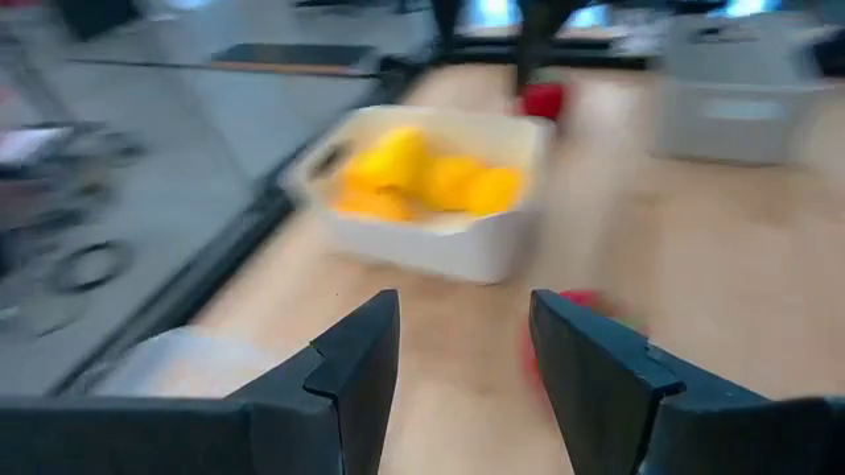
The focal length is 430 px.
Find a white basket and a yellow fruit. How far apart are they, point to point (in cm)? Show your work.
White basket: at (462, 248), depth ≈ 32.1 cm
Yellow fruit: at (453, 172), depth ≈ 38.8 cm
Difference in the image plane ≈ 6.8 cm
Depth difference = 38.8 − 32.1 = 6.7 cm
Total distance = √(difference in the image plane² + depth difference²) = √(6.8² + 6.7²) = 9.5 cm
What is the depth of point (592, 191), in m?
0.42
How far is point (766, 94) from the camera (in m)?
0.37
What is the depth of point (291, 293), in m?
0.37
